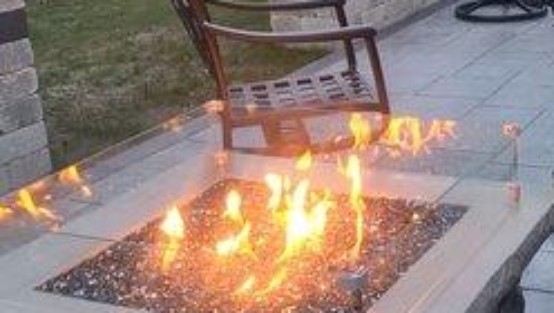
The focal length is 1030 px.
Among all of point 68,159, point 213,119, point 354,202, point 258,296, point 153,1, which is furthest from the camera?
point 153,1

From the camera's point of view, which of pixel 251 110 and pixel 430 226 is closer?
pixel 430 226

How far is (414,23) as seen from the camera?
6890 millimetres

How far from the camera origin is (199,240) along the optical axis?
247 cm

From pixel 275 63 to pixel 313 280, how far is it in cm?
406

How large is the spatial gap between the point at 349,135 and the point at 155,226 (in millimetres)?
875

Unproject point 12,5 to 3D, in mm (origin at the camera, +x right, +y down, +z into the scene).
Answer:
(-979, -562, 4057)

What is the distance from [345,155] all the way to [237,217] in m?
0.50

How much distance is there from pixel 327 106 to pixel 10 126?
1359 mm

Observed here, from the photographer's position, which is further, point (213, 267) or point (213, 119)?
point (213, 119)

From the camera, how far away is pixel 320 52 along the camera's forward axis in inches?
251

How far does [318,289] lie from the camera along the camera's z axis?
213cm

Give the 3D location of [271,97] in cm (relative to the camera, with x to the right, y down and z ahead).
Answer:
(-2, -21, 370)

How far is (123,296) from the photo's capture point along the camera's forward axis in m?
2.22

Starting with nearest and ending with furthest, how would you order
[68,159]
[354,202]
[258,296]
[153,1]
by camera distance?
[258,296]
[354,202]
[68,159]
[153,1]

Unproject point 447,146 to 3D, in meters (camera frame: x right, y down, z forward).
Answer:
(0.45, -0.03, 2.69)

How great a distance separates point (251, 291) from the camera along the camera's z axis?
218cm

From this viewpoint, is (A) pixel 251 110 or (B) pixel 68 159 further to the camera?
(B) pixel 68 159

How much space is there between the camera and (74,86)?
604cm

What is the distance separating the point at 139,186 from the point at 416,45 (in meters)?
3.70

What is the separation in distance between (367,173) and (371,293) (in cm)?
74

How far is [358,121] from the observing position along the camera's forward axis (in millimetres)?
3336

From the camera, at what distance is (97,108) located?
18.2 ft
